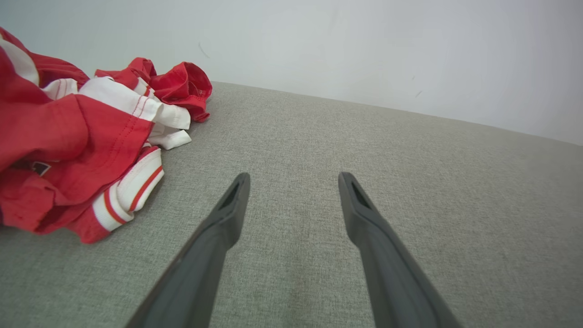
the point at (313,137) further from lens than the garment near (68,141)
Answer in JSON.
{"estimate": true}
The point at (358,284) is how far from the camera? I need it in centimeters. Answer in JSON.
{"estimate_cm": 15.1}
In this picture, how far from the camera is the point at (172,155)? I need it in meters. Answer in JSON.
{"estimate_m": 0.222}
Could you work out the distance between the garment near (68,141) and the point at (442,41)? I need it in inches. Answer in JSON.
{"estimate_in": 26.7}
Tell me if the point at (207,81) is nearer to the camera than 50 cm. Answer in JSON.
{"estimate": true}
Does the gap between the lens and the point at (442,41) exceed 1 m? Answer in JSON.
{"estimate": false}
